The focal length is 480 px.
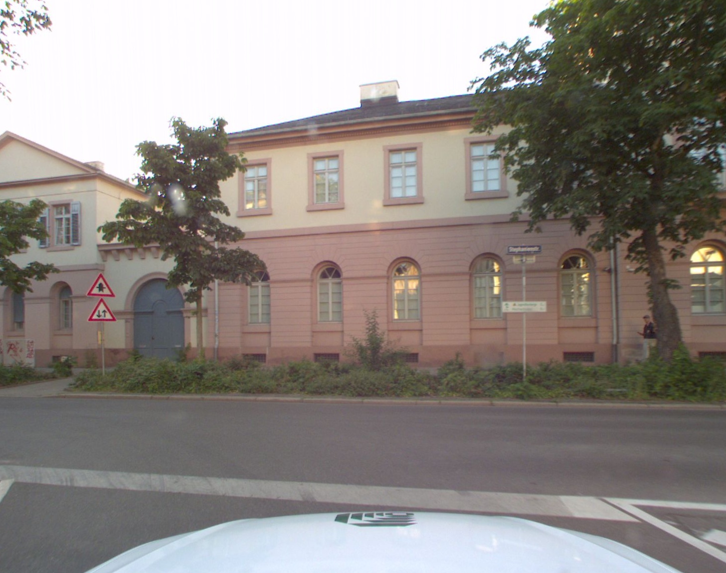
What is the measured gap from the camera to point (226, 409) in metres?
9.71

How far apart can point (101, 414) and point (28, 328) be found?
663 inches

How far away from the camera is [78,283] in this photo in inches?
864

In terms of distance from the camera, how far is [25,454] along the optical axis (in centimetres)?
603

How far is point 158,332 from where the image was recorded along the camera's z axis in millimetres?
21539

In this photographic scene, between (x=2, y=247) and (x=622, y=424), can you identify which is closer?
(x=622, y=424)

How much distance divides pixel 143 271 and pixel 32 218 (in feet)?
17.0

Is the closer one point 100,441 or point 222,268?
point 100,441

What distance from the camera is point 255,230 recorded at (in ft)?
65.8

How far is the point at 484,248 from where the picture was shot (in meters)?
17.8

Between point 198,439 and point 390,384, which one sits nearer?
point 198,439

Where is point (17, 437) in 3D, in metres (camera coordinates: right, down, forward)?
(-5.06, 2.19, 6.98)

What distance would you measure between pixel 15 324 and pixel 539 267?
23846 millimetres

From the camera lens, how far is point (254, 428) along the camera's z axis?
743cm

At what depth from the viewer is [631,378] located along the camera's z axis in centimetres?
1089

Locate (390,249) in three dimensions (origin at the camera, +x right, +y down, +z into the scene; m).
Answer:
(1.05, -1.37, 18.69)

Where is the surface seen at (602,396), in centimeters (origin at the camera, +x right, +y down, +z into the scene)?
(533, 243, 1056)

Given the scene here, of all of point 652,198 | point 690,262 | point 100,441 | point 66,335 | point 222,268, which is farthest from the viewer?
point 66,335

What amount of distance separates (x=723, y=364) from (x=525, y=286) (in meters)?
6.48

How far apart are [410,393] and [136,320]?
1527cm

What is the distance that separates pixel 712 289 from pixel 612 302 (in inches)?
118

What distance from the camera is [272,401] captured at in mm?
11305

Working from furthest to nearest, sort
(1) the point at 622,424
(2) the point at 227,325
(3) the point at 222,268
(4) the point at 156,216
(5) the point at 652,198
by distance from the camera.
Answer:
(2) the point at 227,325 > (4) the point at 156,216 > (3) the point at 222,268 > (5) the point at 652,198 > (1) the point at 622,424
